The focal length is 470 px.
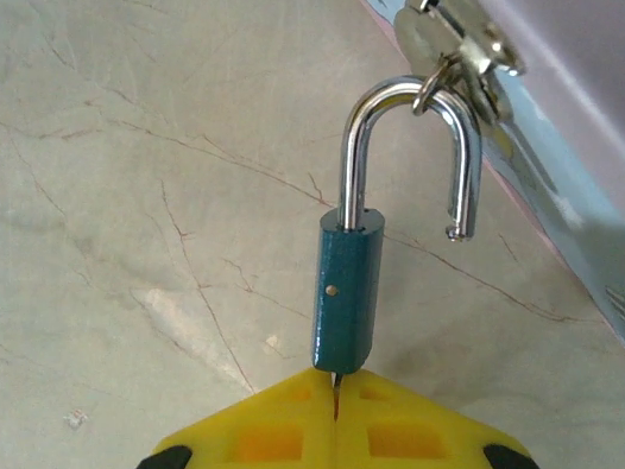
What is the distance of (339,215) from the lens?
0.254 ft

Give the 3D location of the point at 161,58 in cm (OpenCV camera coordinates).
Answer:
(-4.2, -4.9, 12.9)

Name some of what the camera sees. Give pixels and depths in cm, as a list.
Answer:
- silver shackle (411, 147): 10.8 cm
- key (334, 382): 8.5 cm
- padlock (346, 291): 7.8 cm

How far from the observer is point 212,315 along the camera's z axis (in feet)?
0.402

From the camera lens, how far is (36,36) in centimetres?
14.2

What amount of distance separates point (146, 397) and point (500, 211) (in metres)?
0.102

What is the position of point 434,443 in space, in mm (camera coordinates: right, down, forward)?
(18, 31, 70)

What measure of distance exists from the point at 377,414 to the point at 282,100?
0.079 m

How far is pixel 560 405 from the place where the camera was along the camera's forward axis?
98 mm

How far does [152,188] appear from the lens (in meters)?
0.129

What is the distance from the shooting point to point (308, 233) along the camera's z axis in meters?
0.115

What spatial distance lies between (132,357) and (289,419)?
0.238 ft

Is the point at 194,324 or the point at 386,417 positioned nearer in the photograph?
the point at 386,417

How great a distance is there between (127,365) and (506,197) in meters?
0.107

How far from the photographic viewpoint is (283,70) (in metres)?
0.118

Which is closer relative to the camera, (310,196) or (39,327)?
(310,196)

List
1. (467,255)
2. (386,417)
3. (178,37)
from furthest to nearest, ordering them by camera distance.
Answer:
1. (178,37)
2. (467,255)
3. (386,417)

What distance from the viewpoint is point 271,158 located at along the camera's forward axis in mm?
119
